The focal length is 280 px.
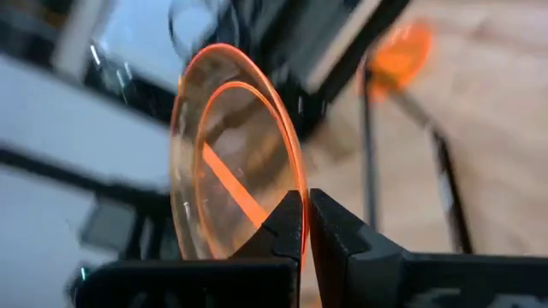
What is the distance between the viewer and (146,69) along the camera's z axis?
9.164ft

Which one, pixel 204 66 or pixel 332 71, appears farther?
pixel 332 71

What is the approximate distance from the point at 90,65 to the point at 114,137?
0.734 m

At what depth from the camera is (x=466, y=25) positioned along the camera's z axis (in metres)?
0.423

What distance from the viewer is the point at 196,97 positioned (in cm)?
18.1

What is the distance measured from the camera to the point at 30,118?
8.205ft

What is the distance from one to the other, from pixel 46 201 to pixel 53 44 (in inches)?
57.15

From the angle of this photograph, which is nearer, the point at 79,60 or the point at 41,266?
the point at 41,266

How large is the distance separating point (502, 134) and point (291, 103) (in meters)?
0.403

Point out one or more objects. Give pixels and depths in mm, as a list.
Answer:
- plate (231, 154): 167 mm

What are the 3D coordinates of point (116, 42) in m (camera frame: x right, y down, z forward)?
(-1.545, -1.070, 2.606)

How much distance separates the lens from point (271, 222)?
0.076m

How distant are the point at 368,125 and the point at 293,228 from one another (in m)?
0.464

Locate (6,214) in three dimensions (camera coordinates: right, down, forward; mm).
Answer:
(-2284, 494, 2307)

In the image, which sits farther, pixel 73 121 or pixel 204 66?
pixel 73 121

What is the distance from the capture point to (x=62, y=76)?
2.714 meters

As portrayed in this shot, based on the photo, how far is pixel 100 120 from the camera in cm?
282.3

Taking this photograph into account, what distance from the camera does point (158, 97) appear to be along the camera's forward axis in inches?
119.73
